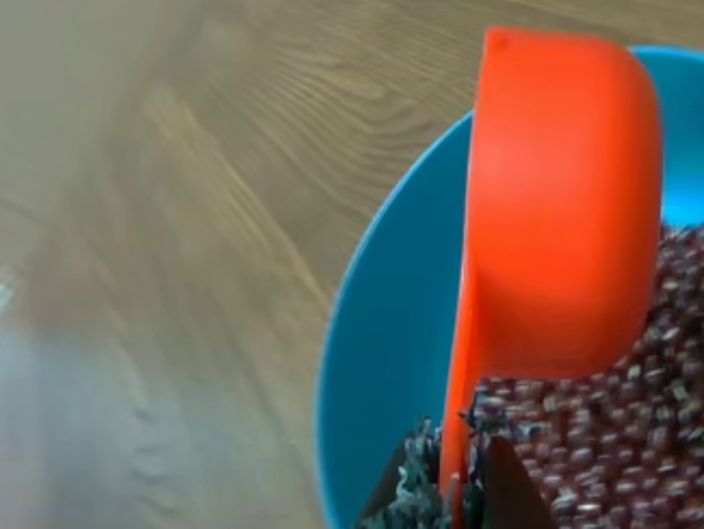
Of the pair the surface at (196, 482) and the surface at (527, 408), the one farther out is the surface at (196, 482).
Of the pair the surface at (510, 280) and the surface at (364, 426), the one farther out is the surface at (364, 426).
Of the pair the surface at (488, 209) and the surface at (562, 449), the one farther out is the surface at (562, 449).
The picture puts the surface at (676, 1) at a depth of 32.2 cm.
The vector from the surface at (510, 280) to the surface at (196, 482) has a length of 39.5 cm.
